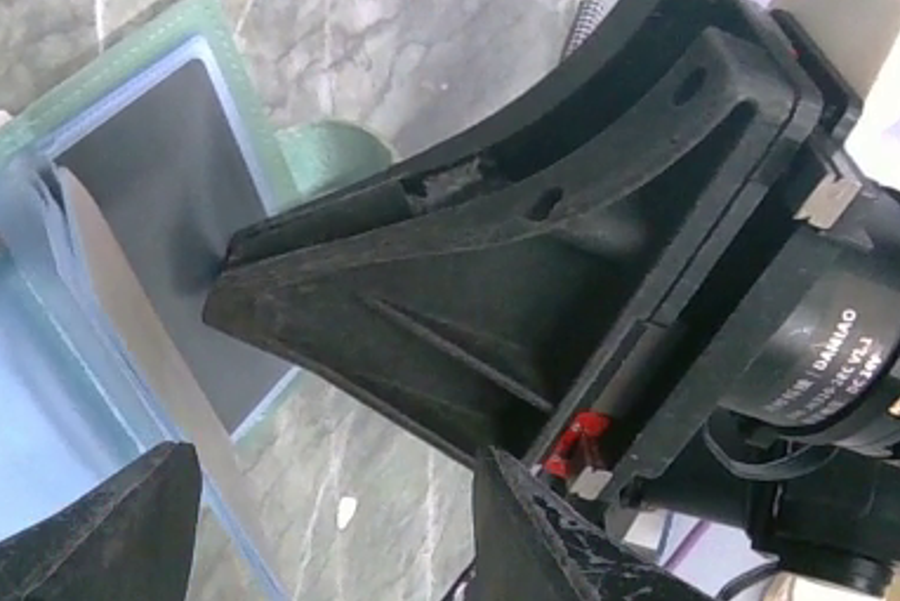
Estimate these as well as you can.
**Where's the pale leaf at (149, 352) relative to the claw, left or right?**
left

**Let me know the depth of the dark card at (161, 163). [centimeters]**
20.9

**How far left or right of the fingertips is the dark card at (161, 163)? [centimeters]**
5.0 to the left

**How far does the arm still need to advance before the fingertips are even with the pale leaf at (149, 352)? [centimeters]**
5.8

